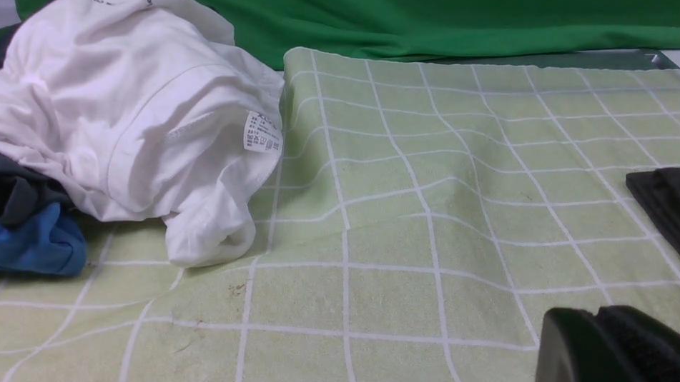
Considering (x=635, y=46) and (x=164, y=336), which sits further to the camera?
(x=635, y=46)

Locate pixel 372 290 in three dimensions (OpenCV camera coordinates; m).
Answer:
(0.016, 0.049, 0.320)

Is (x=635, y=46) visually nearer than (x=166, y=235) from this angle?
No

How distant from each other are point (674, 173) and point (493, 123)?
0.452ft

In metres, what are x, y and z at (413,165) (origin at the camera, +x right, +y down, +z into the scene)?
(0.048, -0.017, 0.417)

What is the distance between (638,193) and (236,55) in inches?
11.59

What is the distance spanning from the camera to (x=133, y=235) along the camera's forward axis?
15.24 inches

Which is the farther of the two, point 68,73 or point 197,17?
point 197,17

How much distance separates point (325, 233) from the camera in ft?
1.264

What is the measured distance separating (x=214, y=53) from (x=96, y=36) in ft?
0.228

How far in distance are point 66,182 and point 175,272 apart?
82 mm

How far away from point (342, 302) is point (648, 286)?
17.0 centimetres

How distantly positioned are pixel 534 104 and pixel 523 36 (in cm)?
12.8

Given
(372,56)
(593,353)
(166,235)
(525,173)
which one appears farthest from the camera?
(372,56)

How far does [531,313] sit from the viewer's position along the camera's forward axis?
33.5 cm

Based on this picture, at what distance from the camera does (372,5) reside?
24.31 inches

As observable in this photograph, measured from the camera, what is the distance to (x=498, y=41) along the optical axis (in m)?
0.628

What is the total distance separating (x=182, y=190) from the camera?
0.379 m

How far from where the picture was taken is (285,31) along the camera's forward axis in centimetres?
62.5

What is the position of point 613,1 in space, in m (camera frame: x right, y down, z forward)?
(0.266, -0.185, 0.632)

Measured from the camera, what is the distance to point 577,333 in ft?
0.335

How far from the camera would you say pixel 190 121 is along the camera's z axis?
14.78 inches

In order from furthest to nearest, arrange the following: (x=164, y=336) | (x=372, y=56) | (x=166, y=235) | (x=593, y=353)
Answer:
1. (x=372, y=56)
2. (x=166, y=235)
3. (x=164, y=336)
4. (x=593, y=353)
